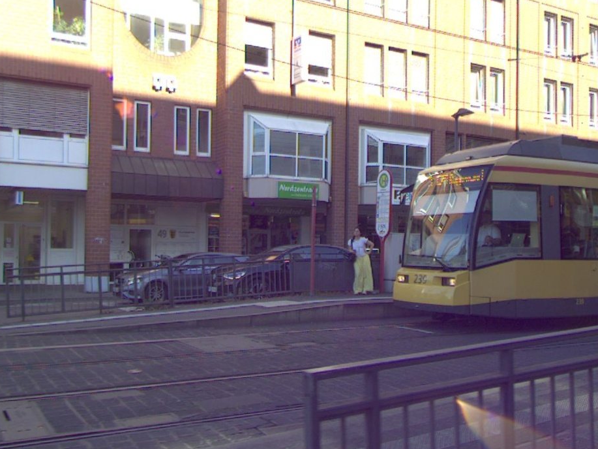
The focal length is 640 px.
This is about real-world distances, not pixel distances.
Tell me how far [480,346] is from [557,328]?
3.10 m

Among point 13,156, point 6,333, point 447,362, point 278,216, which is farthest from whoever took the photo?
point 278,216

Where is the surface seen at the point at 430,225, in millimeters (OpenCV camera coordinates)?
(2661, 19, 13095)

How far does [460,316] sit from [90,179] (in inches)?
548

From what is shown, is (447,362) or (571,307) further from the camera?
(571,307)

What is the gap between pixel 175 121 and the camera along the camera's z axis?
24.0 meters

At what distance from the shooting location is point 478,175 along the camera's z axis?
11.3m

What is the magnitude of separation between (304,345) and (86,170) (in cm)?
1418

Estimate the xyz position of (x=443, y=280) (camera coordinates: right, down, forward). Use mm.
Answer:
(2497, 926, 11113)

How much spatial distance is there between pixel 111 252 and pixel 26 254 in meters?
3.06

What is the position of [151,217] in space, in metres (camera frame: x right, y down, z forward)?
(-5.89, -0.27, 25.52)

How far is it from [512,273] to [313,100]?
52.0ft

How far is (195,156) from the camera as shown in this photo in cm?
2406

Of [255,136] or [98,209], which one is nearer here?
[98,209]

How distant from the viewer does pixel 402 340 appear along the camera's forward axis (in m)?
9.94

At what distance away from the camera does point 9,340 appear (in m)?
9.24

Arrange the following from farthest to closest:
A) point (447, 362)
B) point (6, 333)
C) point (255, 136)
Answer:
1. point (255, 136)
2. point (6, 333)
3. point (447, 362)

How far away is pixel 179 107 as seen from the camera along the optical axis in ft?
81.1

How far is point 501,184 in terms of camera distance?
438 inches

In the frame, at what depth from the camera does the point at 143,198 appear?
25.3 metres

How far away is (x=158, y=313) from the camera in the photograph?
11.5 metres

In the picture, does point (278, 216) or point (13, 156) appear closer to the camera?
point (13, 156)

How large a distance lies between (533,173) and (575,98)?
25315 millimetres
